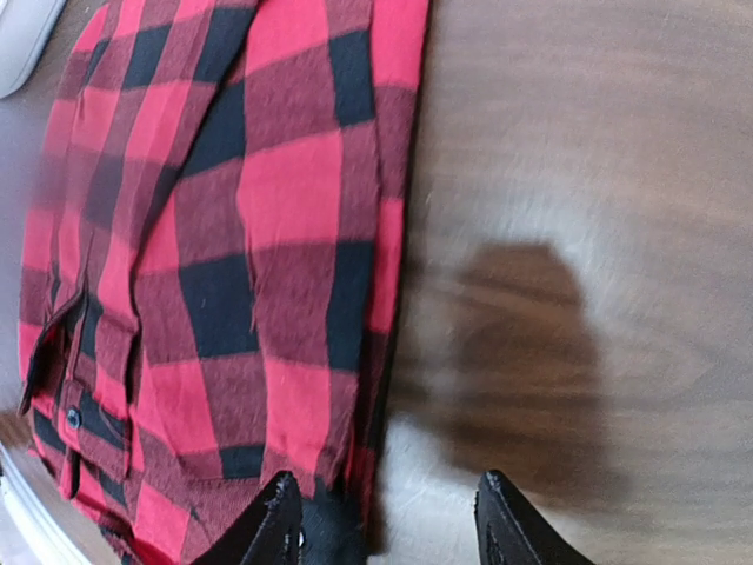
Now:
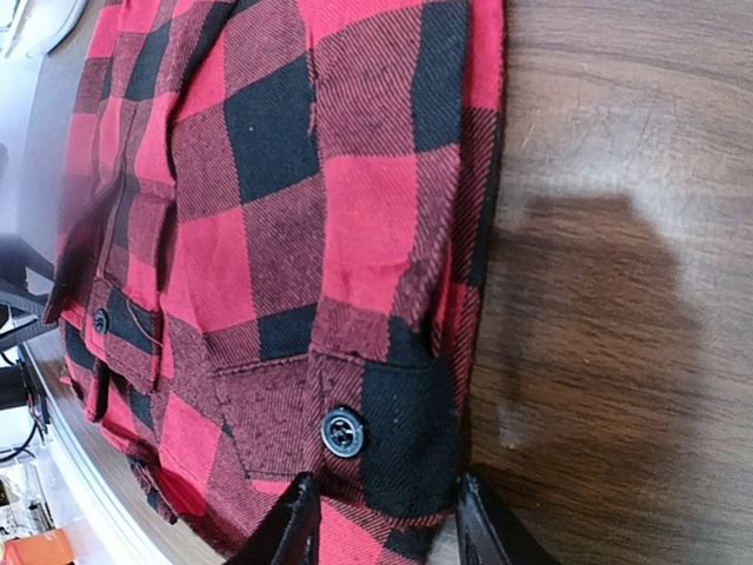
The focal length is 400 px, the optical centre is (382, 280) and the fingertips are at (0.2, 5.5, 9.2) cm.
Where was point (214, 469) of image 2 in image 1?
[185, 543]
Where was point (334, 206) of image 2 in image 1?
[273, 393]
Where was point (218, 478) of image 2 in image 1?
[189, 551]
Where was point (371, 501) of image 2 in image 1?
out of view
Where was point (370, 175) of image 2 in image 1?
[297, 379]
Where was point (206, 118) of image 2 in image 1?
[164, 280]
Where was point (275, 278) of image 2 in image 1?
[230, 419]
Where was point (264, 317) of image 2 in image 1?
[223, 447]
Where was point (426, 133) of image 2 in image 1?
[336, 356]
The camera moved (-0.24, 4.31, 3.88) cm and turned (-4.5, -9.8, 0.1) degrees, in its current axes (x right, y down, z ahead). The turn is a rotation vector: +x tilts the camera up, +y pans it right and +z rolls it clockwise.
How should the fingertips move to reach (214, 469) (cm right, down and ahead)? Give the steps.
Same point in image 1: (185, 543)
Lens distortion: too large to triangulate
Depth: about 13.9 cm
Right of the camera: about -6.8 cm
Down from the camera: about 7.6 cm
From the fingertips = (right, down, depth) - fingertips = (-6.8, 7.6, 13.9) - (0.2, 5.5, 9.2) = (-7.0, 2.1, 4.7) cm
Between the fingers? no
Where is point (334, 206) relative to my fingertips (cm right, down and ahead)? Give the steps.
Same point in image 1: (273, 393)
Lens distortion: small
Without the rotation = (273, 393) rotated by (4.5, 9.8, -0.1) degrees = (345, 357)
Disparity in y = 357 - 206 = 151 px
Pixels from centre = 357 - 280 = 77 px
Depth = (focal length * move down - pixels from centre * move ahead) / disparity = (400 * 4.31 - 77 * 3.88) / 151 = (1724 - 298.76) / 151 = 1425.24 / 151 = 9.4 cm
Right of the camera = (x - centre x) * depth / focal length = (334 - 382) * 9.4 / 400 = -1.1 cm
Down from the camera = (y - centre y) * depth / focal length = (206 - 280) * 9.4 / 400 = -1.7 cm
From the fingertips = (right, down, depth) - fingertips = (-1.1, -1.7, 9.4) - (0.2, 5.5, 9.2) = (-1.3, -7.2, 0.2) cm
Between the fingers? no
